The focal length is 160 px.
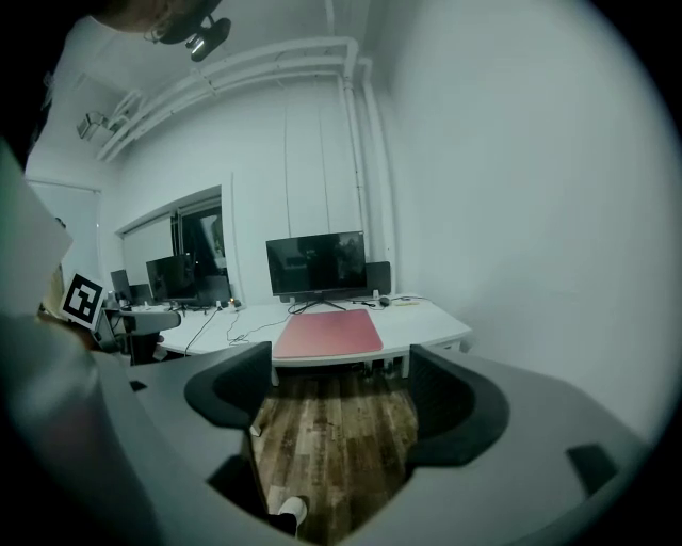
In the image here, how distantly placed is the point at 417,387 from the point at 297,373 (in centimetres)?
164.4

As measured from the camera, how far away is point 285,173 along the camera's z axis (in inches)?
45.37

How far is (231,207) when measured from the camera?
3.779 feet

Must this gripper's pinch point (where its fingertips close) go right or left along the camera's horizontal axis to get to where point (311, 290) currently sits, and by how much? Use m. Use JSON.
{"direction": "left", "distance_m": 0.167}

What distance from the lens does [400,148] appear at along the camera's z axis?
1.136 metres

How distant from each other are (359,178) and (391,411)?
1.733 meters

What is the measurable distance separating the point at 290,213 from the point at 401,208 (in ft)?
2.845

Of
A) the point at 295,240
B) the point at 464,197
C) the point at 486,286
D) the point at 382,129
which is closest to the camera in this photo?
the point at 486,286

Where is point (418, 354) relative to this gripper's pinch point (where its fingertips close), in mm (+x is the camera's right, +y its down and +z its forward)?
(47, -9, -35)

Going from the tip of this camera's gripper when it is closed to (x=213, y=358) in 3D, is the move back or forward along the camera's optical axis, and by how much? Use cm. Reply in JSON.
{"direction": "back", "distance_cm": 5.6}

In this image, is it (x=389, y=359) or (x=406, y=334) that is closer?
(x=406, y=334)

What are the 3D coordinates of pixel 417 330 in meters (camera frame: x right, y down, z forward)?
(0.354, 0.278, 0.661)

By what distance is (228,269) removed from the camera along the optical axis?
119.6cm

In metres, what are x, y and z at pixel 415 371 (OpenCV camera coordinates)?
(0.040, 0.054, 0.072)

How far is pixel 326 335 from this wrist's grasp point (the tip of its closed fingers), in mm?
652

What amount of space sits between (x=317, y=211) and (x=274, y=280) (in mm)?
606

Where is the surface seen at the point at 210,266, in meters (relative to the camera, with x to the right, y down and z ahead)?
(-1.317, -0.025, 1.403)

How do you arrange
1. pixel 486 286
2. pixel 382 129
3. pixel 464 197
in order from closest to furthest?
pixel 486 286 < pixel 464 197 < pixel 382 129

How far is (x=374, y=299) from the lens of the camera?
43.35 inches

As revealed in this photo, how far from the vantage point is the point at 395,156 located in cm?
113.9

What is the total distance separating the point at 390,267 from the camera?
1116 millimetres

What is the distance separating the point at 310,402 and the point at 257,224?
147.8 cm

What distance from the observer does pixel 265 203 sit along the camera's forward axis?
1.176m

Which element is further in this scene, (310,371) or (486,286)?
(310,371)

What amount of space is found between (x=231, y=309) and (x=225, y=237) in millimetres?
599

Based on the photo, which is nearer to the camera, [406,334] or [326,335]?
[406,334]

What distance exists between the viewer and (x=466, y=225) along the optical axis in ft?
2.289
